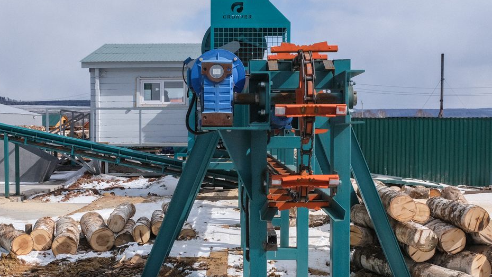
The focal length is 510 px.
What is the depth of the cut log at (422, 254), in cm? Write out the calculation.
Edges: (404, 249), (435, 251)
Actual span ≈ 40.3 cm
Apparent span = √((435 − 404)² + (251 − 249)²) = 31 px
Depth = focal length × actual span / apparent span = 510 × 40.3 / 31 = 663.0 cm
